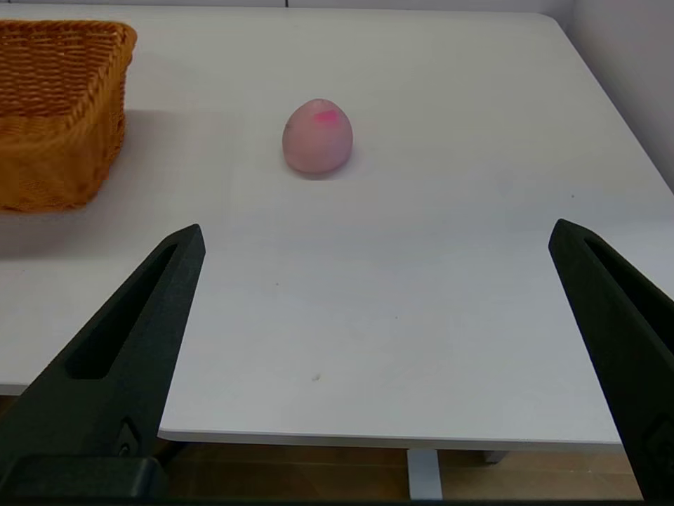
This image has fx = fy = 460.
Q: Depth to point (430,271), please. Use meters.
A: 0.365 m
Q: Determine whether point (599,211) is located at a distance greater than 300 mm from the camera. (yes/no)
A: Yes
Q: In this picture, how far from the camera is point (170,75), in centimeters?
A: 53.2 cm
